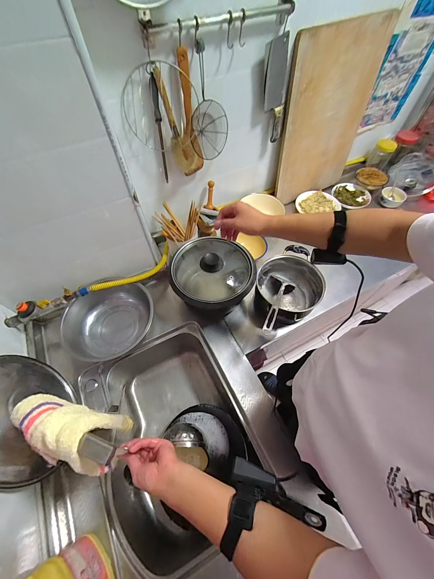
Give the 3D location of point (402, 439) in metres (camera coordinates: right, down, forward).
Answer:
(0.192, 0.155, 0.246)

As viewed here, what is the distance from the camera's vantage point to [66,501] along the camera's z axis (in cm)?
57.3

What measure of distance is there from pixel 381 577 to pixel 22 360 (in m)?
0.78

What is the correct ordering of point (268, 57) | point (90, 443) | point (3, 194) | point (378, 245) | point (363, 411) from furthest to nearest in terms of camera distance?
point (268, 57) > point (3, 194) > point (378, 245) > point (90, 443) > point (363, 411)

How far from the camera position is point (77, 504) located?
579 millimetres

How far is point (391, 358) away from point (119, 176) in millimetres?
659

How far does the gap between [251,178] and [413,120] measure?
2.829 feet

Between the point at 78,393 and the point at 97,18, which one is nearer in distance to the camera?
the point at 97,18

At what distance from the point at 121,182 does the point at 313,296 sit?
2.287 ft

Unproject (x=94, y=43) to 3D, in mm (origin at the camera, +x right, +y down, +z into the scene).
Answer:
(-261, -524, 514)

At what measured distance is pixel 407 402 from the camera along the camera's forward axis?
27.4cm

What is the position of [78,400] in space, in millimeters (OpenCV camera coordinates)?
(-405, 324, 695)

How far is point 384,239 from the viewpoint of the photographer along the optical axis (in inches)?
17.08

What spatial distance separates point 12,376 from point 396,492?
0.78 metres

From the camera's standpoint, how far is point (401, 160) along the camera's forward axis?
3.754ft

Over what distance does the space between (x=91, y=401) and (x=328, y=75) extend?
1.25 metres

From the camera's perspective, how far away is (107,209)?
25.12 inches

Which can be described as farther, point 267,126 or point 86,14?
point 267,126

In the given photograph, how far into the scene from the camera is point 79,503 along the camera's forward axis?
582mm

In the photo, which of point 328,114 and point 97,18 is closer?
point 97,18

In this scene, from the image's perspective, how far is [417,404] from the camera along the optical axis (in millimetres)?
262

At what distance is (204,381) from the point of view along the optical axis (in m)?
0.90

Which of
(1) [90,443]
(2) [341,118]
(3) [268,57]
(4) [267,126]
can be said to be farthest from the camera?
(2) [341,118]
